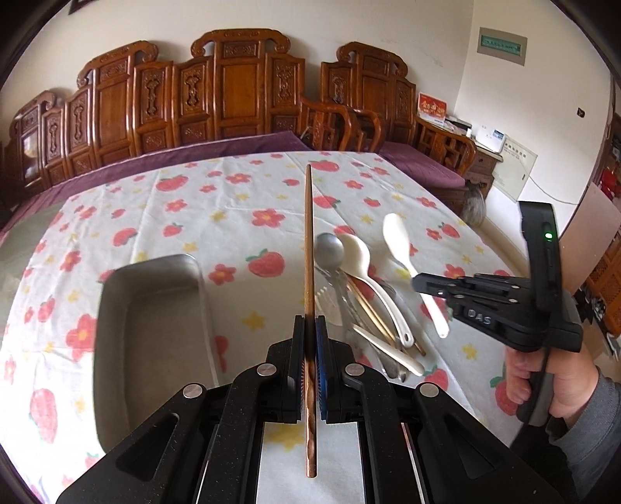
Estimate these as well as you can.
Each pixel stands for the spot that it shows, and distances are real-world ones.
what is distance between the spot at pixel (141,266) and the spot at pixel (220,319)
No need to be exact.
11 centimeters

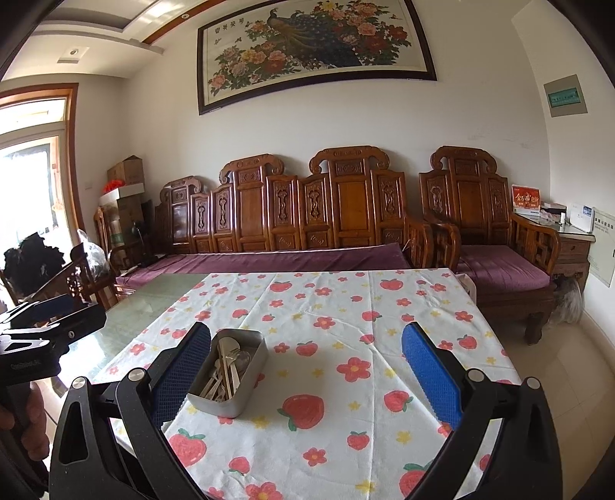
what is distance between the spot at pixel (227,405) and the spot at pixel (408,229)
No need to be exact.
128 centimeters

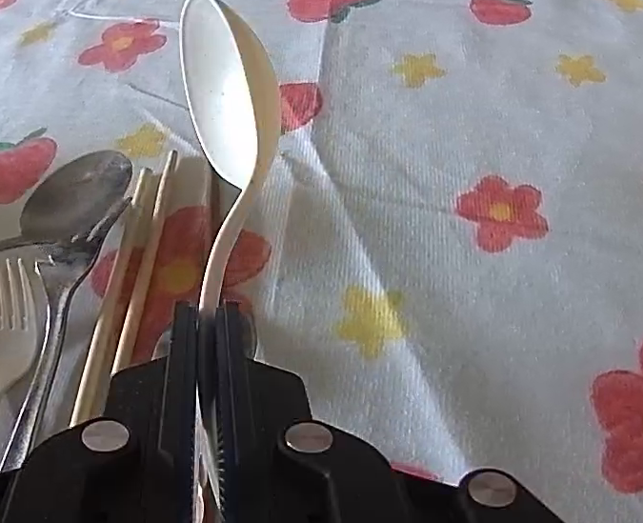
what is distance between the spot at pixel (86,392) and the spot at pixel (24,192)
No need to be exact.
12 centimeters

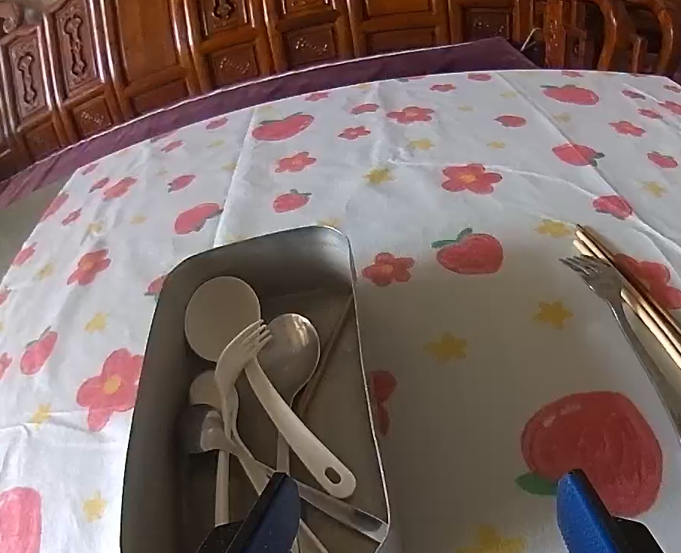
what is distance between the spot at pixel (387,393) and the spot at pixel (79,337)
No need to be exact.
28 centimeters

